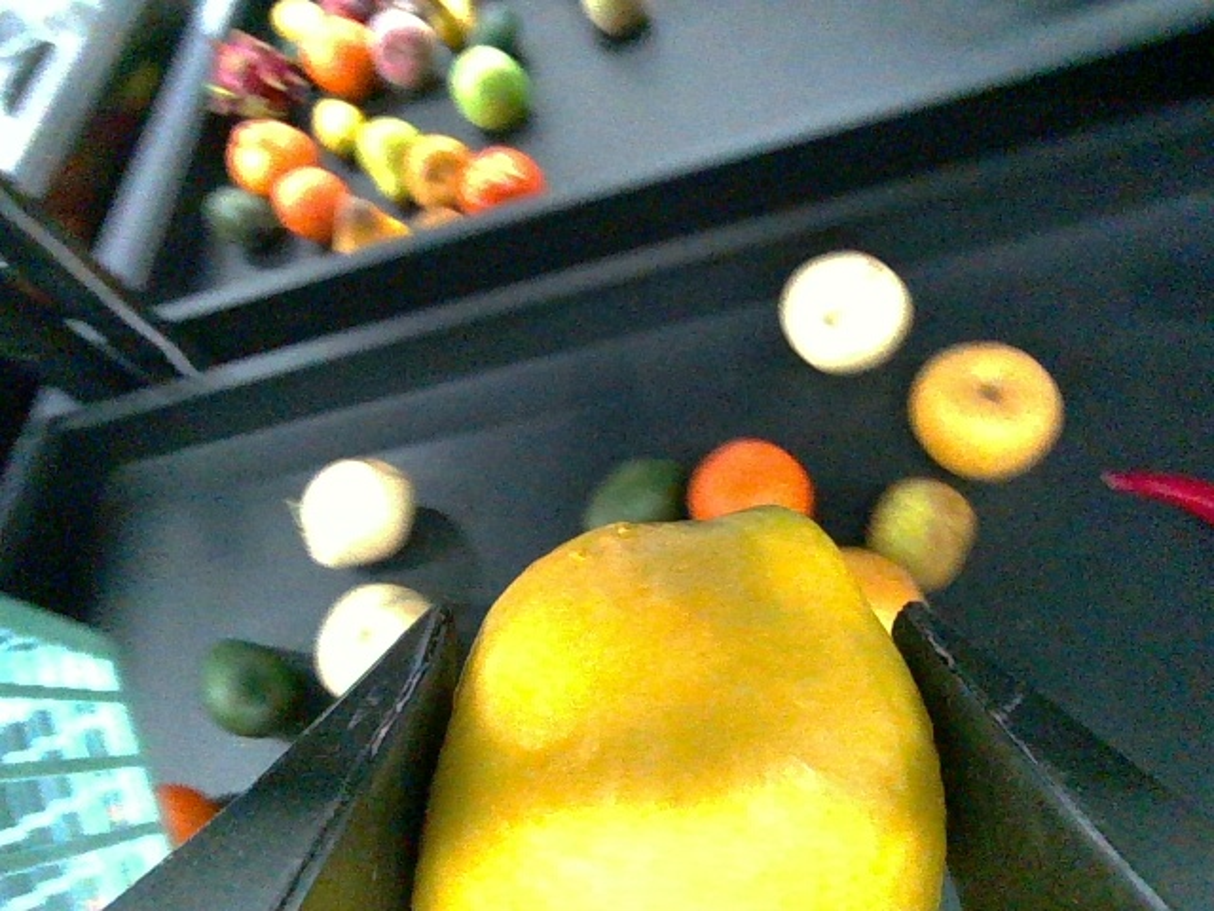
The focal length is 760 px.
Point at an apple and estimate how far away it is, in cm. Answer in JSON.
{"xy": [983, 409], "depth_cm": 44.0}
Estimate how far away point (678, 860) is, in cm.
6.8
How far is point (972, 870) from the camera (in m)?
0.081
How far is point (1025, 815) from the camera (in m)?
0.072
